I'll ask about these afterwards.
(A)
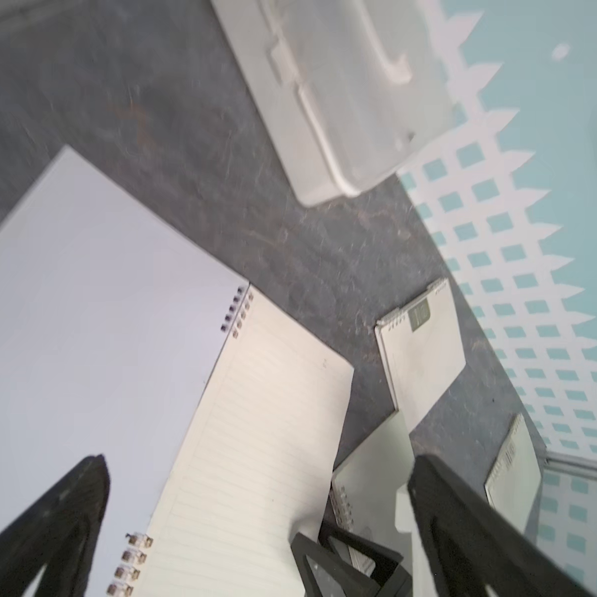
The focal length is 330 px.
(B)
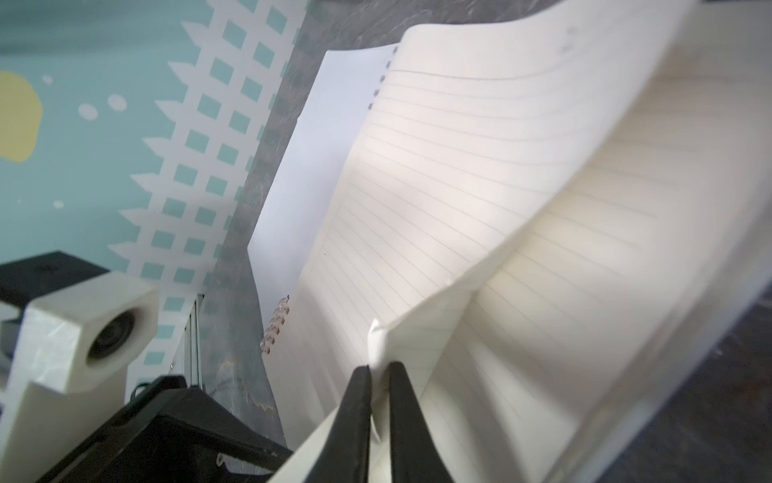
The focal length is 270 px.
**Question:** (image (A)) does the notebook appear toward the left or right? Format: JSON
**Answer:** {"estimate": "left"}

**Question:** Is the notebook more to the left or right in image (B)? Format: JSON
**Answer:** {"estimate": "right"}

